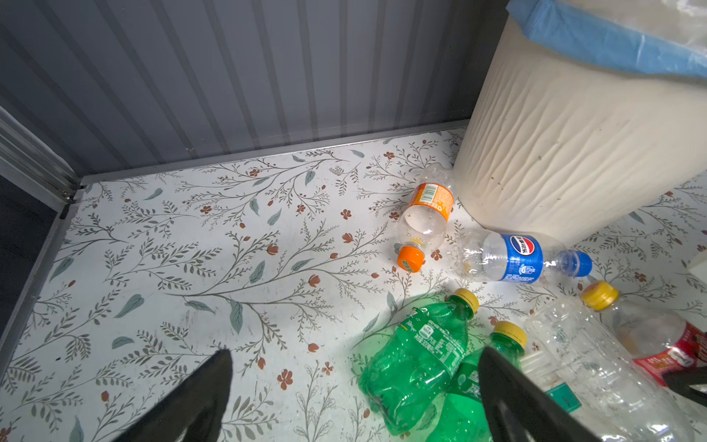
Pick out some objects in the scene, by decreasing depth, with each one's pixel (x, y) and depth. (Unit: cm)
- clear plastic bottle: [481, 255], 29.2 cm
- clear plastic bottle: [541, 369], 24.6 cm
- green plastic bottle: [419, 362], 24.0 cm
- white trash bin: [562, 148], 23.8 cm
- green plastic bottle: [463, 418], 21.3 cm

